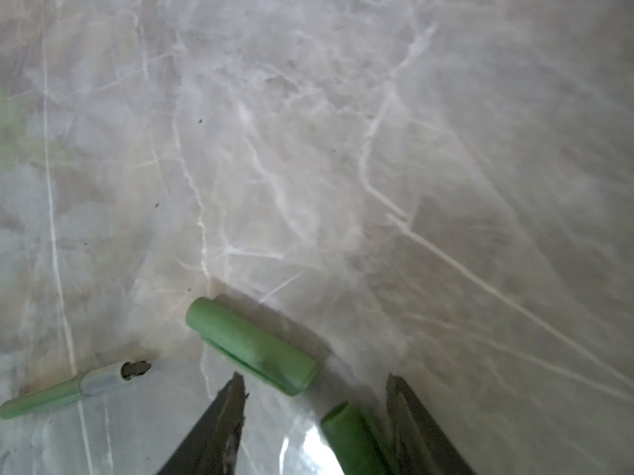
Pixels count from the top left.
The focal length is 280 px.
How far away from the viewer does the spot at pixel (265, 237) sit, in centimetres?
About 12.2 centimetres.

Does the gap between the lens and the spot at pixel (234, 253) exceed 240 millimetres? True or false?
false

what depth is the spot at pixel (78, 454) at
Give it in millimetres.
Somewhere near 153 millimetres.

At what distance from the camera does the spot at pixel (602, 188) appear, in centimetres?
Close to 8.4 centimetres.

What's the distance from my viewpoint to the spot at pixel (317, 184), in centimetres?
11.5 centimetres from the camera.

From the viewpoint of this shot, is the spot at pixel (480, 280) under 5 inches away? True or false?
true

